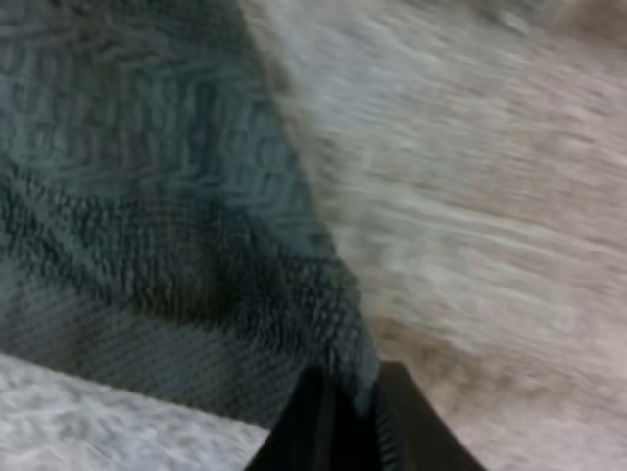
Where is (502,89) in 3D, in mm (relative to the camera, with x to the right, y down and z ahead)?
(35, -30, 115)

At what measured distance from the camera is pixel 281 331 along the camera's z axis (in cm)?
12.5

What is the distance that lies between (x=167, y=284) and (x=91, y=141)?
3.2cm

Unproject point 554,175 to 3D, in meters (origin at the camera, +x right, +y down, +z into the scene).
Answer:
(0.047, -0.014, 0.119)

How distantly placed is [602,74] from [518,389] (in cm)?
6.9

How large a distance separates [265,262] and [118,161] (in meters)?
0.035

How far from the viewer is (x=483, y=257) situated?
0.126 m

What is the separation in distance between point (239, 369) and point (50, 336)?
41 millimetres

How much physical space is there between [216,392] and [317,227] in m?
0.043

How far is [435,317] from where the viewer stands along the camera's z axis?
13.1 centimetres

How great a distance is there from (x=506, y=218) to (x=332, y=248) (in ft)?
0.119

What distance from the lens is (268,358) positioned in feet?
0.420

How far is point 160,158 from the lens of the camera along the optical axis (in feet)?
0.386

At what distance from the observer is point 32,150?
0.382ft

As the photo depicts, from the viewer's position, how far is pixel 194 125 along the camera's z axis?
116 mm

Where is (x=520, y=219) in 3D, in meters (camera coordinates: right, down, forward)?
(0.041, -0.005, 0.123)

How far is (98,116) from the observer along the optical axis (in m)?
0.114

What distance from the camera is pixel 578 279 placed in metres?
0.128
